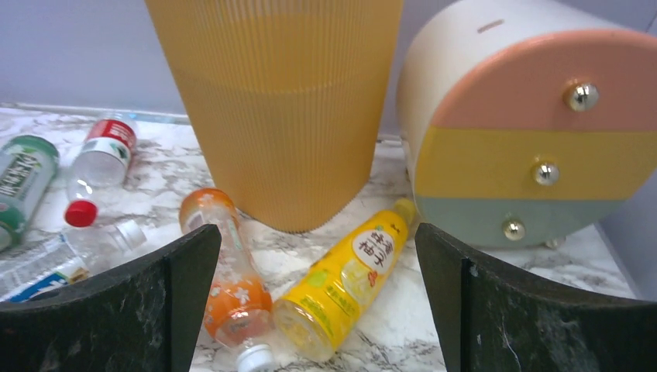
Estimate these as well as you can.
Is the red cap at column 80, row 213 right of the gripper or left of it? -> For the red cap at column 80, row 213, it's left.
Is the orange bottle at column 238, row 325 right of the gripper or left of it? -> For the orange bottle at column 238, row 325, it's left.
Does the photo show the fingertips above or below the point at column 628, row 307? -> The fingertips appear above the point at column 628, row 307 in the photo.
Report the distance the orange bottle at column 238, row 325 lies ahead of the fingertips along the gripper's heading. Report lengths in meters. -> Approx. 0.013 m.
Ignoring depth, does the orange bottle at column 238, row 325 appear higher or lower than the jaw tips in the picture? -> In the picture, the orange bottle at column 238, row 325 appears lower than the jaw tips.
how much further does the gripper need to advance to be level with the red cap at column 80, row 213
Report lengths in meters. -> Something like 0.154 m.
